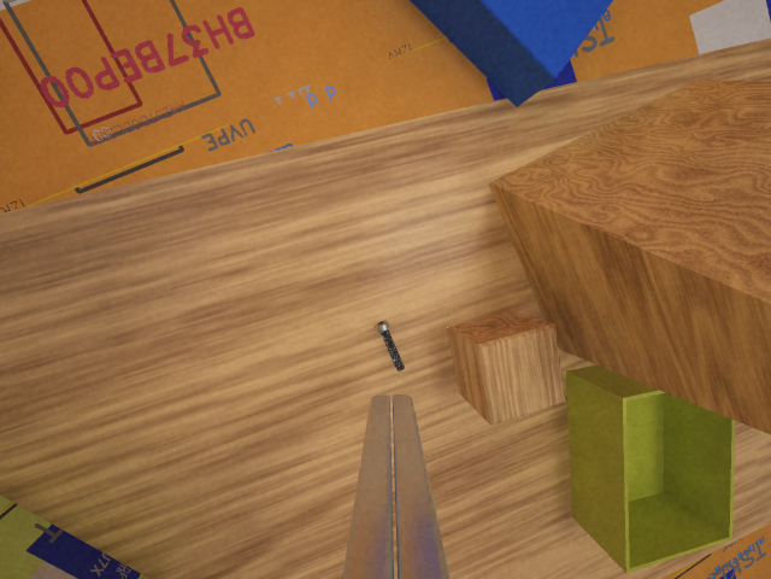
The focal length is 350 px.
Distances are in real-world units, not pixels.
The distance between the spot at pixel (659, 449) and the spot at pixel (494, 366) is 5.3 inches.
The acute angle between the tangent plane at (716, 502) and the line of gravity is 0 degrees.
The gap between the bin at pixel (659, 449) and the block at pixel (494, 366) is 1.0 inches.
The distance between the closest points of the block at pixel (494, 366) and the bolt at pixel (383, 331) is 0.9 inches.
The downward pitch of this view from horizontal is 77 degrees.
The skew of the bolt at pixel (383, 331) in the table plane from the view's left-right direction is 67 degrees.
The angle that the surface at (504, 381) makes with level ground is 0 degrees.
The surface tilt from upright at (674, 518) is 0 degrees.
